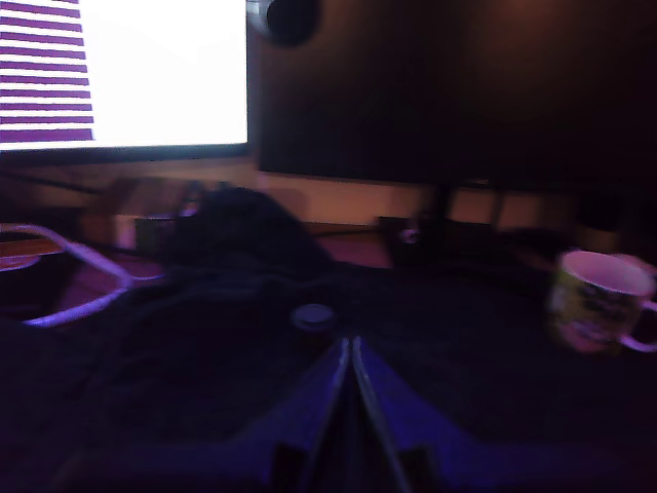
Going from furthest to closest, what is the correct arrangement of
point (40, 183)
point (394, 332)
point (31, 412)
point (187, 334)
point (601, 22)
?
point (40, 183), point (601, 22), point (394, 332), point (187, 334), point (31, 412)

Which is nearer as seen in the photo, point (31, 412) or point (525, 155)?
point (31, 412)

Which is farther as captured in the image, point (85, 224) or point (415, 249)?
point (415, 249)

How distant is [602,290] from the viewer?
418 millimetres

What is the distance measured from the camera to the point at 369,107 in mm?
530

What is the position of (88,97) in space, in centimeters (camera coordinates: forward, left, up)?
(44.9, 23.4, 14.8)

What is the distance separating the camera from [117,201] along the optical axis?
547 mm

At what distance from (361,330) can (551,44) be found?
372mm

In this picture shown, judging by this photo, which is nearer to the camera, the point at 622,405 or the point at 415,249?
the point at 622,405

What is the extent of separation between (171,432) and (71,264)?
0.27 metres

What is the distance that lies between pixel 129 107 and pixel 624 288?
0.53m

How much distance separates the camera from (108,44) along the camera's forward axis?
44.1cm

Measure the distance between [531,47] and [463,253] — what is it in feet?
0.85

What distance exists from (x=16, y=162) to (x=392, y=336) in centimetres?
38.9

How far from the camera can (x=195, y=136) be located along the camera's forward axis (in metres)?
0.52

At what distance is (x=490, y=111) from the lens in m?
0.54

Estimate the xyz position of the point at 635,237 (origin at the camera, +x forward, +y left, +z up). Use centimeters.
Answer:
(70.6, -46.2, 2.0)

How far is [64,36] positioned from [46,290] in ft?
0.78

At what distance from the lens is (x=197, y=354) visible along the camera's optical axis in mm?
377

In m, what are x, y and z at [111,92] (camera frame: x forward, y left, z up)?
(0.458, 0.217, 0.155)

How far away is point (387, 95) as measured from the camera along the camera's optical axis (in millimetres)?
524

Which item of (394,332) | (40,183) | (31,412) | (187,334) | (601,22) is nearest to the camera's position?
(31,412)

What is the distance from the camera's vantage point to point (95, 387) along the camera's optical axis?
1.067 ft
